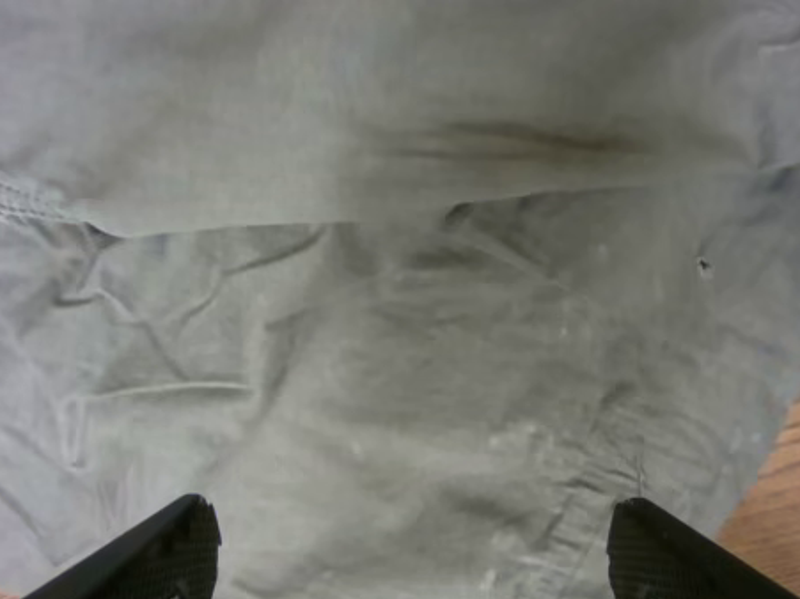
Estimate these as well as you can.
(1) How far should you strafe to line up with the grey fabric seen at (490, 360)? Round it. Spell it out.
Solution: Right: three centimetres.
(2) what depth is the grey fabric seen at (490, 360) at
Round it. Spell it out.
Solution: Twenty-one centimetres.
